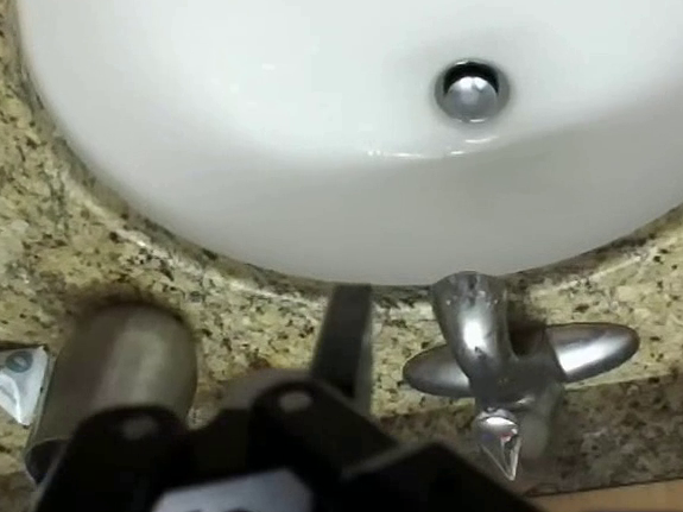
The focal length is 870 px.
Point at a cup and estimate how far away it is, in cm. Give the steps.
Position in the image: (130, 352)
Edges: (41, 405), (193, 335)
Size in pixels = sqrt((193 - 41)^2 + (405 - 335)^2) = 167 px
Real size: about 10.2 cm
Distance from the camera = focal length * real size / size in pixels = 870 * 10.2 / 167 = 53.1 cm
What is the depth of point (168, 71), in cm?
48.3
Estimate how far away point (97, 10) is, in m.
0.461
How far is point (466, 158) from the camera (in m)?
0.498
